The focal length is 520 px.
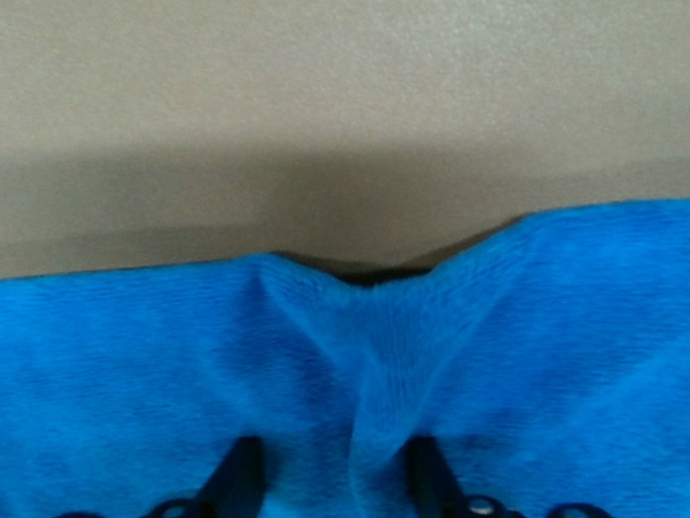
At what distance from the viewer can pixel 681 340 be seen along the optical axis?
126 millimetres

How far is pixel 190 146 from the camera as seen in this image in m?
0.13

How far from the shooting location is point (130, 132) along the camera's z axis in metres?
0.13

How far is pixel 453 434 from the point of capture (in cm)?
13.8

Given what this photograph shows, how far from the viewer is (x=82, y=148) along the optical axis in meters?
0.13

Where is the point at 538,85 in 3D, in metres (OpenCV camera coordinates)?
(0.045, -0.040, 0.118)

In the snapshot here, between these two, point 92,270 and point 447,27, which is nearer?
point 447,27

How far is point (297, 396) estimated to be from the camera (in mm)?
139

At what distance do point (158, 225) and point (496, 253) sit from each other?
0.282 ft

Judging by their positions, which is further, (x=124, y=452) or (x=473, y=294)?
(x=124, y=452)

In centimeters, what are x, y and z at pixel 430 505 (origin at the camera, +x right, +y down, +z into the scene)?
(2.1, 6.1, 12.3)

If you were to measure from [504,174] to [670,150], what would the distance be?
0.131 feet

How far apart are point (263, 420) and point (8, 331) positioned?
0.236ft

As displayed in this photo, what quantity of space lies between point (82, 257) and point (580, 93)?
132mm

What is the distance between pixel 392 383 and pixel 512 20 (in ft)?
0.30

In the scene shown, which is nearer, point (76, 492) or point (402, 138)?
point (402, 138)

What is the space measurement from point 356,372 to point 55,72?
103 mm

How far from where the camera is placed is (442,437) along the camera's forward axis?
0.455ft

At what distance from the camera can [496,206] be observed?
0.416ft

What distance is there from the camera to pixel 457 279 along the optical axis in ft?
0.41

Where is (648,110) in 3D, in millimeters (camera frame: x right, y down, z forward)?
(72, -35, 118)
